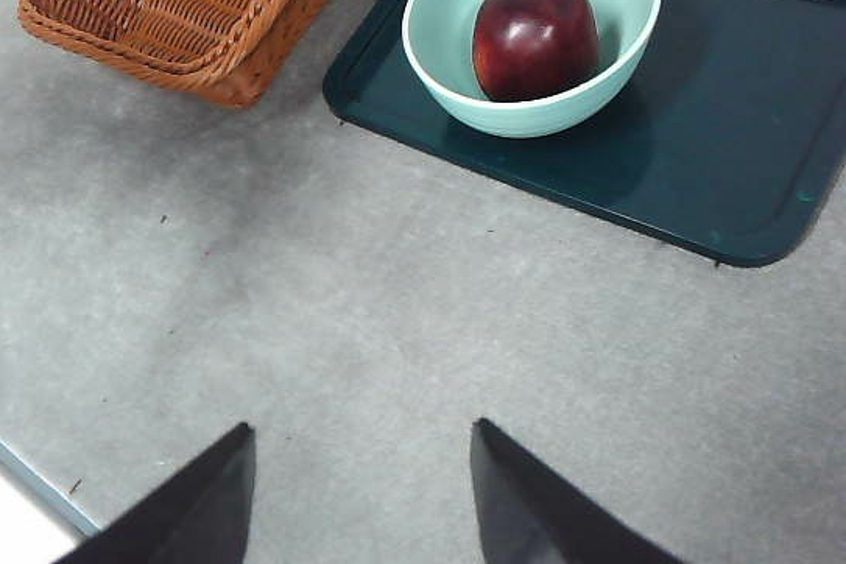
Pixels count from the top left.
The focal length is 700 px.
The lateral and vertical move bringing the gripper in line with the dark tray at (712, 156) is 167mm right and 4mm up.
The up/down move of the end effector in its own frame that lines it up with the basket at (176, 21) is 60mm up.
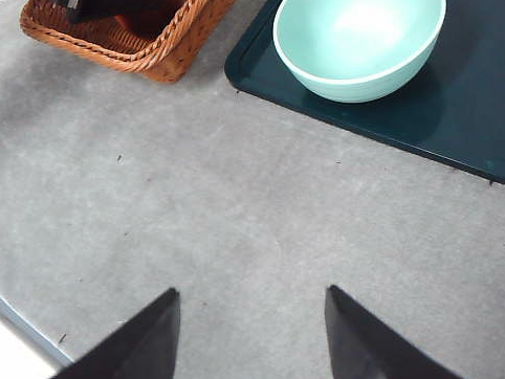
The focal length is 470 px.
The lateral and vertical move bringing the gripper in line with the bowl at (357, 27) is 88mm right and 55mm up.
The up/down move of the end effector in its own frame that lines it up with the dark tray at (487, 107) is 5mm up.
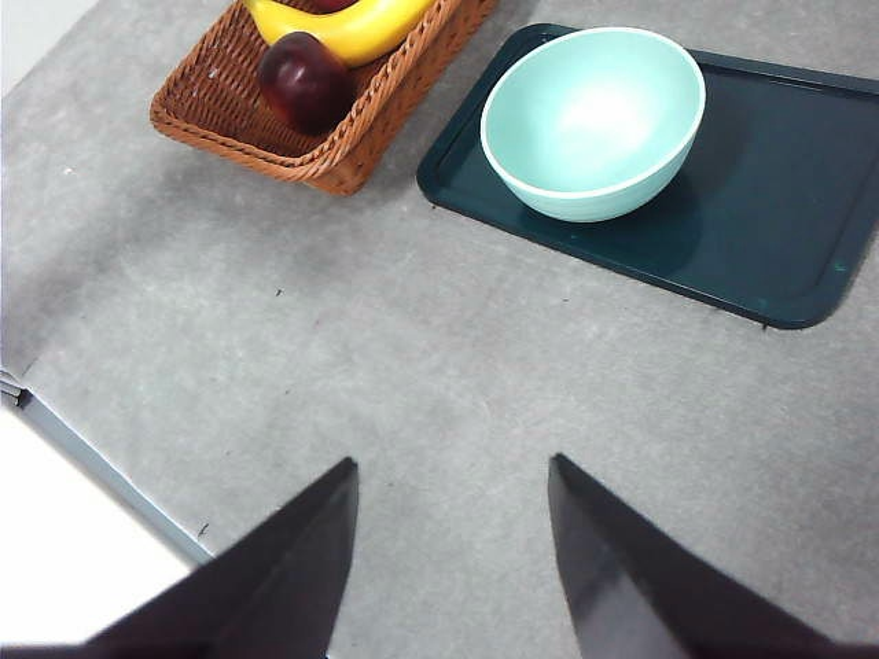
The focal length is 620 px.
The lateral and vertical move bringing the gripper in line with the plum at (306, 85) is 100mm left and 73mm up.
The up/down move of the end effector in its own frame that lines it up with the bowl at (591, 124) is 50mm up.
